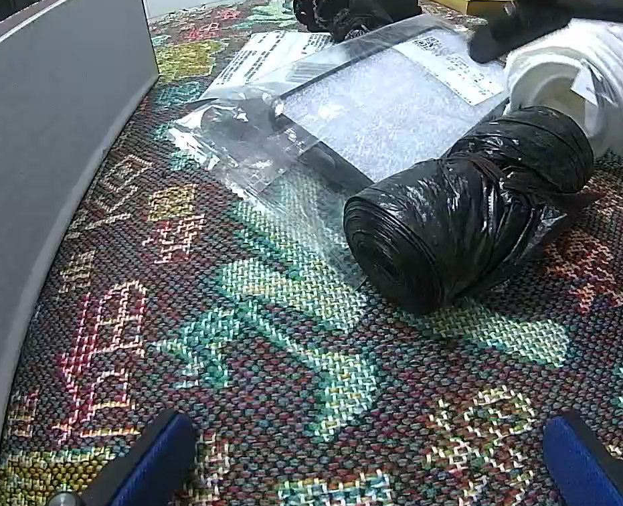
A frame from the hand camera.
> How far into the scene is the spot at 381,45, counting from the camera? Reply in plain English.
Along the camera's viewing axis, the spot at 381,45 is 206 mm out.
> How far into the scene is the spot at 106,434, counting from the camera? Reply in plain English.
Along the camera's viewing axis, the spot at 106,434 is 110 mm out.
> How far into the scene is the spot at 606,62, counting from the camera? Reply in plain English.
Along the camera's viewing axis, the spot at 606,62 is 135 mm out.
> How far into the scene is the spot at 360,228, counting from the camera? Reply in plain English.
Along the camera's viewing axis, the spot at 360,228 is 116 mm out.
